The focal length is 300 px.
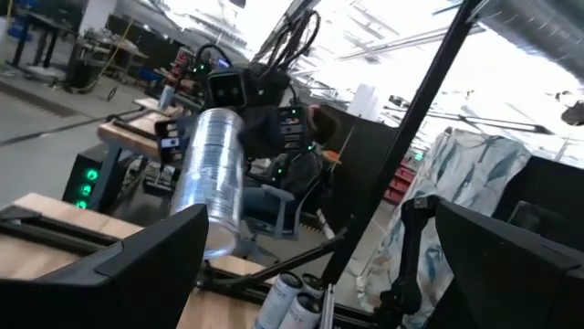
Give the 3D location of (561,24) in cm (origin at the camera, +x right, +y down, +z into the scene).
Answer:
(213.4, -113.6, 233.6)

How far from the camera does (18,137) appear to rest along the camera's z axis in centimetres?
284.4

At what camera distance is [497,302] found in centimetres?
7.7

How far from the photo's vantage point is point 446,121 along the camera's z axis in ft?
15.106

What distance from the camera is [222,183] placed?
0.738 ft

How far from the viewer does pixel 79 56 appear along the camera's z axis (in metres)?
4.873

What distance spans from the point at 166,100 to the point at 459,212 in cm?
212.2

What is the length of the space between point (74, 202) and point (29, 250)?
5.619ft

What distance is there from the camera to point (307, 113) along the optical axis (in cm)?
38.9

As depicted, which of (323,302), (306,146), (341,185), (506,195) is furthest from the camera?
(341,185)

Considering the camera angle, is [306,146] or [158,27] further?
[158,27]

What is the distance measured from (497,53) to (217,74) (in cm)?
440.1

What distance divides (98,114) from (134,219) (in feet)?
10.151

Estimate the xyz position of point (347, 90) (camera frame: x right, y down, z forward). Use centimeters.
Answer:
(93.3, -134.5, 516.6)

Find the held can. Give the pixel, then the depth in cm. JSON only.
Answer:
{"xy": [212, 174], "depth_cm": 22.7}

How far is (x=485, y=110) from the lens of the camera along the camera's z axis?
4.398m

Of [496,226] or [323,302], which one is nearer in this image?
[496,226]

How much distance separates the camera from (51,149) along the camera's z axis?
9.713ft
